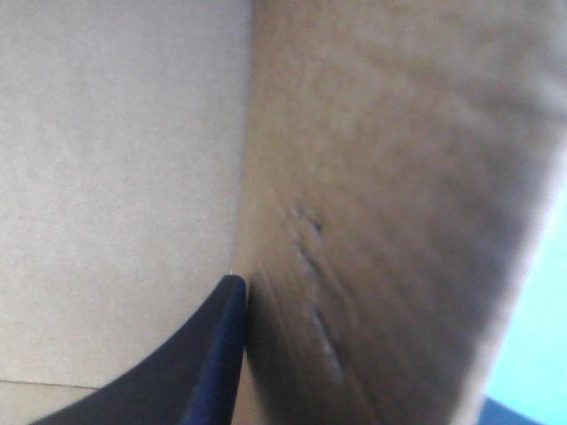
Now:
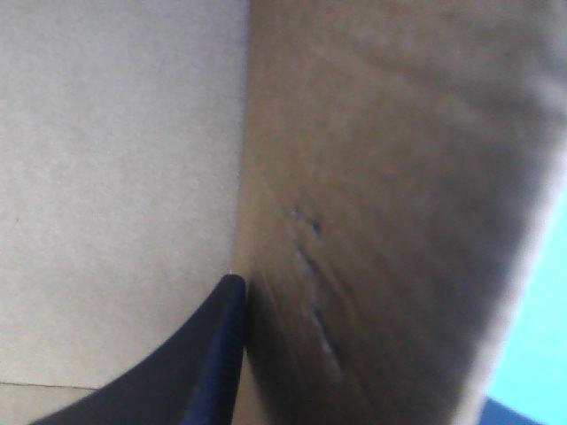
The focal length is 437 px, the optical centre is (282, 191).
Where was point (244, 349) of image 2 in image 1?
moved
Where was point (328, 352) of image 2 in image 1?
moved
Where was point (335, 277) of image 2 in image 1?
moved
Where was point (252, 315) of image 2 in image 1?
moved
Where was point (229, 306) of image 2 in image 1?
on the gripper
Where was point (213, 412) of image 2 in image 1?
on the gripper
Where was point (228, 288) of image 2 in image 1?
on the gripper
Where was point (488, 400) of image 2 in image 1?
on the gripper
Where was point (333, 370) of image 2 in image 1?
moved
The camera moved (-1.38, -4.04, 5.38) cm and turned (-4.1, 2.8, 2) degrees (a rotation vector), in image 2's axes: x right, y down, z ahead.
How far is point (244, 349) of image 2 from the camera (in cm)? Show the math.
Match in image 1: it moved, so can't triangulate
Depth by eye ≈ 11.7 cm
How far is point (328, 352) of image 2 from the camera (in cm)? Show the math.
Match in image 1: it moved, so can't triangulate
Depth by eye ≈ 7.8 cm
